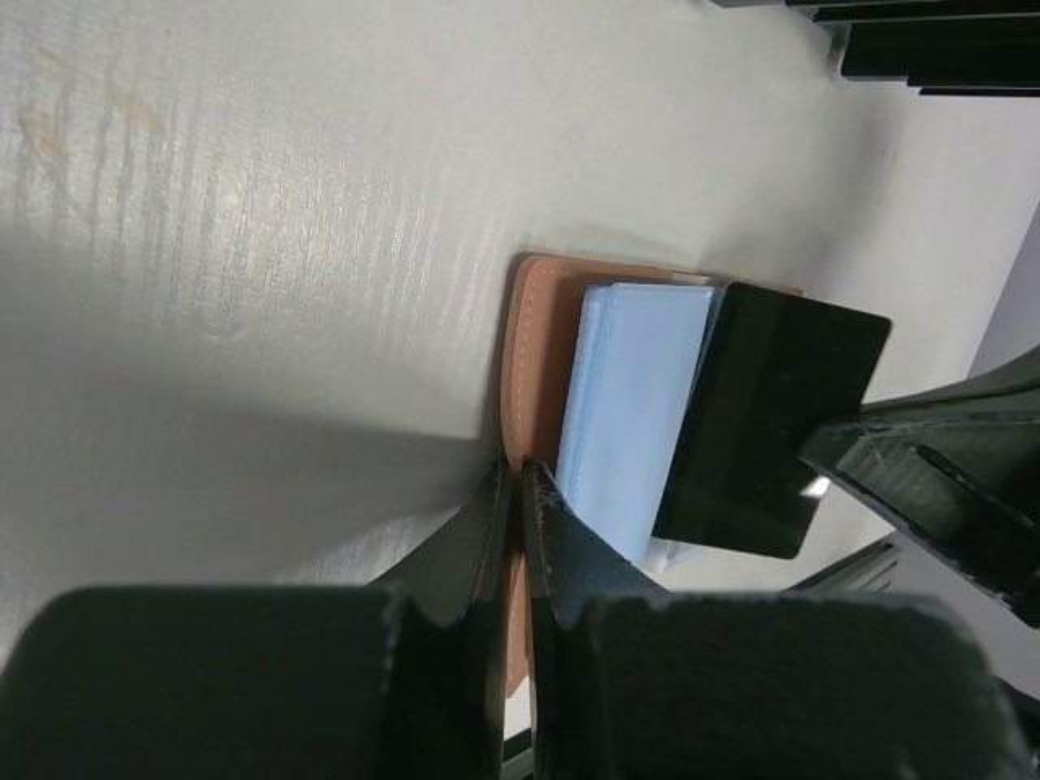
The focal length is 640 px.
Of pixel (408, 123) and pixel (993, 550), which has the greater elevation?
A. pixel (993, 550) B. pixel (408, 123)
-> A
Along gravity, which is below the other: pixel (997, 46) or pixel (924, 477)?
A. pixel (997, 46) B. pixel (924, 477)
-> A
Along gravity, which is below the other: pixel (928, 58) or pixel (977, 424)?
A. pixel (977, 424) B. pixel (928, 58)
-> B
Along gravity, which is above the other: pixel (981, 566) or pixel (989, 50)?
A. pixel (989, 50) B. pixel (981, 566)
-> B
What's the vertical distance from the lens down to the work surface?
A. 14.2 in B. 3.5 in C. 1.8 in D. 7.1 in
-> B
